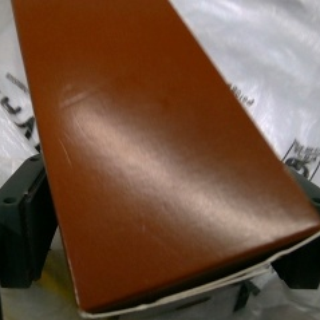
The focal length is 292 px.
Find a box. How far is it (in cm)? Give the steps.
Location: (154, 146)
Opposite edges: (44, 160), (245, 111)
Size in the image = sqrt((245 - 44)^2 + (160 - 111)^2) = 207 px
Physical size ≈ 5.2 cm
Depth = focal length * physical size / size in the image = 292 * 5.2 / 207 = 7.3 cm
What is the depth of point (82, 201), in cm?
6.8
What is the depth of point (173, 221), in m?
0.064
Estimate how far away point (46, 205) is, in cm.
8.3
